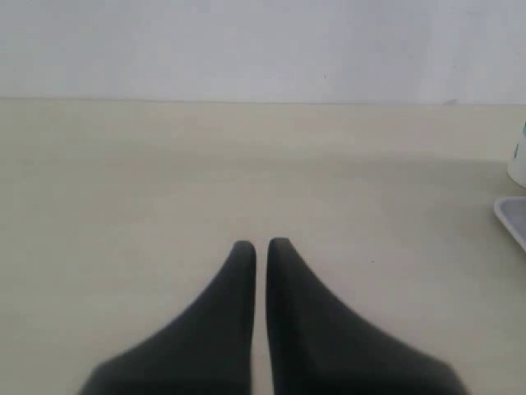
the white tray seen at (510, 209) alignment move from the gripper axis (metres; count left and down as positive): -0.259, 0.108
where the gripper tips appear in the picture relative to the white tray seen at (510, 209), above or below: below
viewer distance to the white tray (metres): 0.428
